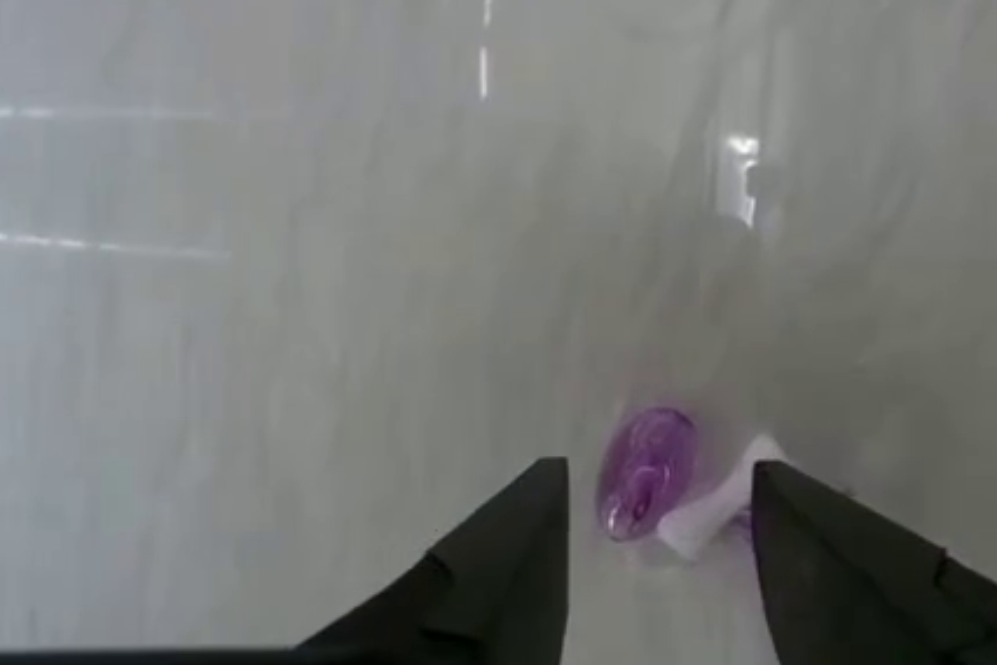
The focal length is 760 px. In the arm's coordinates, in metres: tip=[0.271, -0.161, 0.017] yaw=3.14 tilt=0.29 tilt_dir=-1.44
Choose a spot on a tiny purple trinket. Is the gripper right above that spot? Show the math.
Tiny purple trinket: pixel (651, 450)
Going straight down, the gripper lands at: (658, 465)
Error right in the image ≈ -0.002 m
Error up in the image ≈ 0.003 m
Image right, in the arm's axes = (cos(yaw), sin(yaw)) = (cos(3.14), sin(3.14)) = (-1.000, 0.002)
Image up, in the arm's axes = (-sin(yaw), cos(yaw)) = (-0.002, -1.000)
Move = error right · image right + error up · image up = -0.002 · (-1.000, 0.002) + 0.003 · (-0.002, -1.000) = (0.002, -0.003) m
Target = tip + move = (0.271, -0.161) + (0.002, -0.003) = (0.273, -0.164) m
Length of the move = √(0.002² + (-0.003)²) = 0.004 m
Lined up (within 0.02 m)? 0.004 < 0.02, so yes
